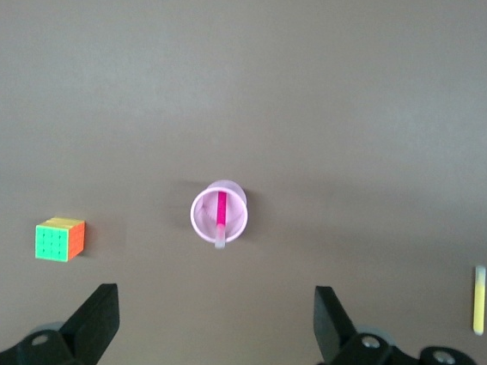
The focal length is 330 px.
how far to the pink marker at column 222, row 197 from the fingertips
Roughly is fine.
42 centimetres.
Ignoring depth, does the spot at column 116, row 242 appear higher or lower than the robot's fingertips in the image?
The spot at column 116, row 242 is higher in the image.
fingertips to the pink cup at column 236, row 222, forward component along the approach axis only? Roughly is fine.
Approx. 42 centimetres.
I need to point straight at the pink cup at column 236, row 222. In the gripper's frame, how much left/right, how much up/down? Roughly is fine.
Right: 1 centimetre and down: 5 centimetres.
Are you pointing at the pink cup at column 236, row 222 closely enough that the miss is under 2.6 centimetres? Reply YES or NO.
NO
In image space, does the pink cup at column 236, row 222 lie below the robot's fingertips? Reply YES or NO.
NO.
